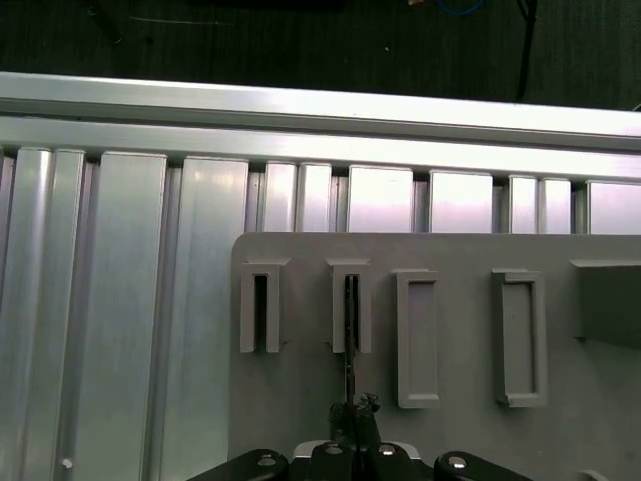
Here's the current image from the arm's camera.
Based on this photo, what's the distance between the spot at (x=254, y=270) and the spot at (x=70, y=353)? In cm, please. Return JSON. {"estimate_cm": 10.0}
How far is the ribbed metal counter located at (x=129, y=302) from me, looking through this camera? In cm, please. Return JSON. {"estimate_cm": 18.1}
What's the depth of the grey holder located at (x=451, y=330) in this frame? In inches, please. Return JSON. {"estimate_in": 7.1}
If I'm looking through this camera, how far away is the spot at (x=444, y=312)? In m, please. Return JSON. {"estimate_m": 0.179}
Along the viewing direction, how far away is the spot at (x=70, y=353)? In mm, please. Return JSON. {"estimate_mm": 180}
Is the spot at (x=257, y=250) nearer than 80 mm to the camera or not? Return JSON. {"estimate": false}
